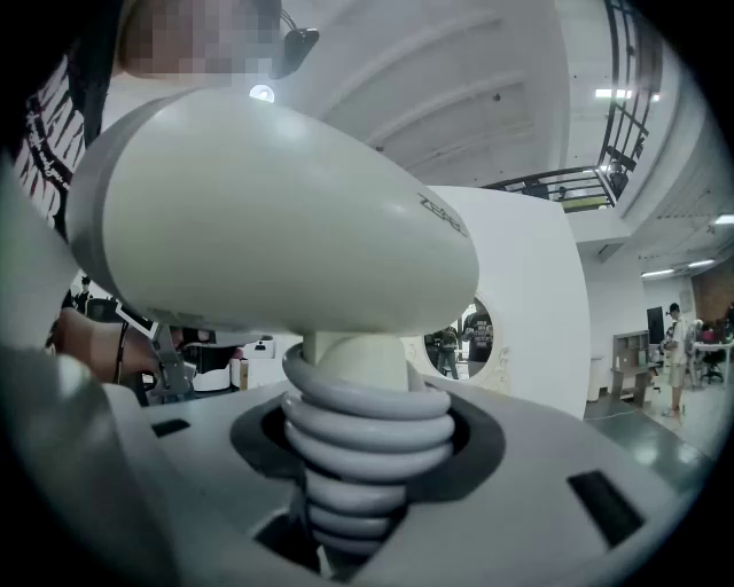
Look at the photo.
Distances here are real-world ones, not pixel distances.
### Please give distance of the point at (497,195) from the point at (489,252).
0.507 m

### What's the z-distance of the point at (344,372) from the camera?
0.067 m

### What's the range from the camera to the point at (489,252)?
0.994 m

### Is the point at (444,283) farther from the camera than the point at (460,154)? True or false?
false

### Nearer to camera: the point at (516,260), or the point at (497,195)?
the point at (516,260)

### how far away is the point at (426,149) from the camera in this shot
4.113 m

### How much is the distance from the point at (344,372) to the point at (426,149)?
6.108 m

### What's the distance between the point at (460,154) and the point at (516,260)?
5.252 m

